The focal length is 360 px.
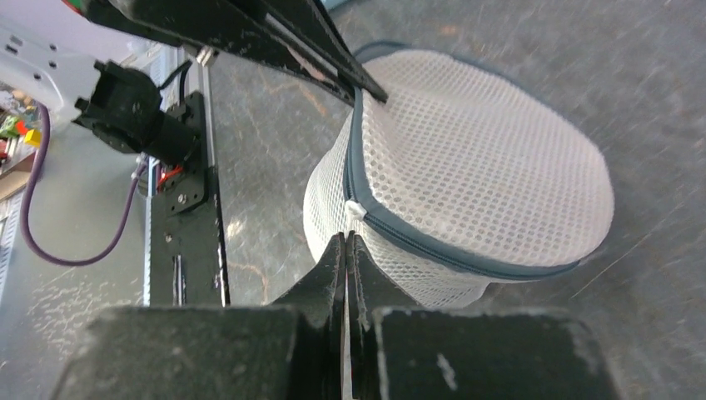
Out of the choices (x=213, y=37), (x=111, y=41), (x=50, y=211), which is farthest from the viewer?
(x=111, y=41)

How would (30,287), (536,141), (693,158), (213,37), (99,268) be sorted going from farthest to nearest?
(30,287) → (99,268) → (693,158) → (536,141) → (213,37)

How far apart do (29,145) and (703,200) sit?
1.063 meters

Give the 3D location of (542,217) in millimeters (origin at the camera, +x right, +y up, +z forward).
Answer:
(89, -8, 167)

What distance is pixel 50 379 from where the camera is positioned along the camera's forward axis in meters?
0.477

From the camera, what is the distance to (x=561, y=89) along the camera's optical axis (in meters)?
0.322

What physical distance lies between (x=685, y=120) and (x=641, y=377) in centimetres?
19.3

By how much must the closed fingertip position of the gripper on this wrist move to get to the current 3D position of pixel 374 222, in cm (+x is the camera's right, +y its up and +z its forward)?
(1.1, 0.8, 0.1)

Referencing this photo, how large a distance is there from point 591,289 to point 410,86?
0.203 metres

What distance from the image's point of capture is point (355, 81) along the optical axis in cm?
17.3

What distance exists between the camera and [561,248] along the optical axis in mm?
161

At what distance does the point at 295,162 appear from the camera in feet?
1.403

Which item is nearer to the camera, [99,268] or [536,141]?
[536,141]

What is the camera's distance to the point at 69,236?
0.578 meters

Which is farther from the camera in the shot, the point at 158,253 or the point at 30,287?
the point at 30,287

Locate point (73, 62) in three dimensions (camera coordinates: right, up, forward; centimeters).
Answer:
(-28.6, 14.3, 36.7)

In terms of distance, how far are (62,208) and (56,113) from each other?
1.086ft

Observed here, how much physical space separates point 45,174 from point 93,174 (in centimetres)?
16.6

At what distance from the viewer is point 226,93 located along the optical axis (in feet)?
1.749

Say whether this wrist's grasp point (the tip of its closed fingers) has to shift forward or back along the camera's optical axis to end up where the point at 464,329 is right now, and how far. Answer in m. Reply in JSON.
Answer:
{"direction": "back", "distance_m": 0.117}

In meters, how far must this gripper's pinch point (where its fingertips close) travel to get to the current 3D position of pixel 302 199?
0.261

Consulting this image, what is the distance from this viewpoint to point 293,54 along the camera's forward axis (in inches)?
6.14

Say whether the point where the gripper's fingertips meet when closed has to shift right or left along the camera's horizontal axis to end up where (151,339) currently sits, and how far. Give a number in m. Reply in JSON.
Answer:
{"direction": "left", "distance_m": 0.017}

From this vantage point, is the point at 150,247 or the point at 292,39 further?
the point at 150,247

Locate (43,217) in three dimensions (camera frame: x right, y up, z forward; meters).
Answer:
(-0.546, -0.028, 0.633)

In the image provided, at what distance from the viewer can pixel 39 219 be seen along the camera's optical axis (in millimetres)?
635

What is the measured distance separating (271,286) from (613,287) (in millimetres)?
302
